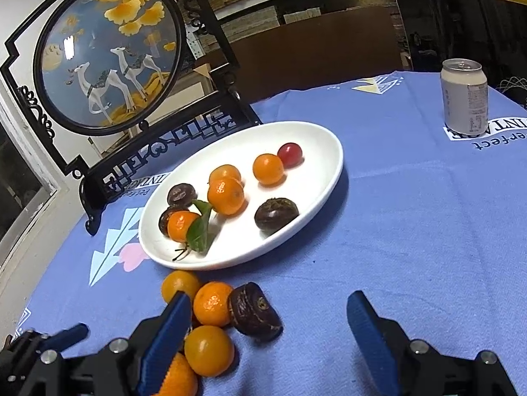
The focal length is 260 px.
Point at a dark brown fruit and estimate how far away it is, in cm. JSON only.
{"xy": [252, 315], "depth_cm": 16.5}
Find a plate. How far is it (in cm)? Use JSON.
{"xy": [309, 184], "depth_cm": 27.8}
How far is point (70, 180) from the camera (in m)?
1.098
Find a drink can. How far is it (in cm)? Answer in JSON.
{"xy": [463, 78], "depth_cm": 19.9}
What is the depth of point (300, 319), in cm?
18.3
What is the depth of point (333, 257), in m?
0.211
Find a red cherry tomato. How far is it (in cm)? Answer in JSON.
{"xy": [290, 153], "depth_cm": 30.0}
